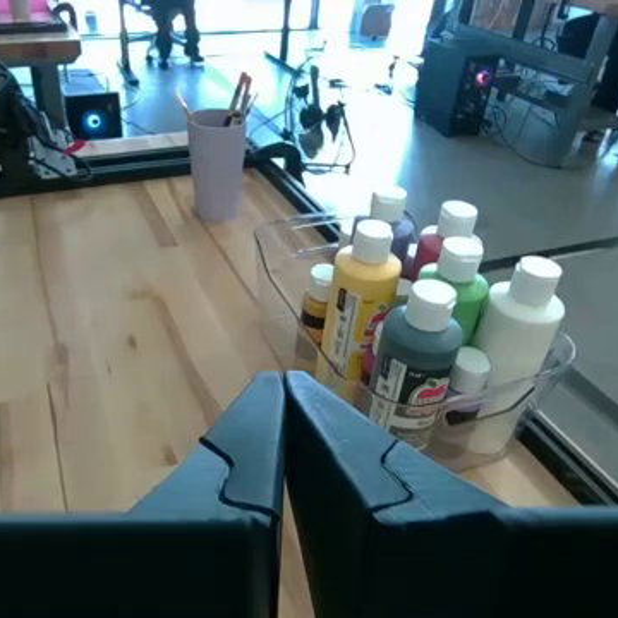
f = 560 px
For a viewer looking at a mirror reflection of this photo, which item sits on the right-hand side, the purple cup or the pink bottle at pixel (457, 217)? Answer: the purple cup
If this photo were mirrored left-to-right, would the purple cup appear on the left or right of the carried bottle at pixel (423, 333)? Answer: right
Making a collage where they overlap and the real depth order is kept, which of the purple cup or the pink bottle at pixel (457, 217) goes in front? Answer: the pink bottle
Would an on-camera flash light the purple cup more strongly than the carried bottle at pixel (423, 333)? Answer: no
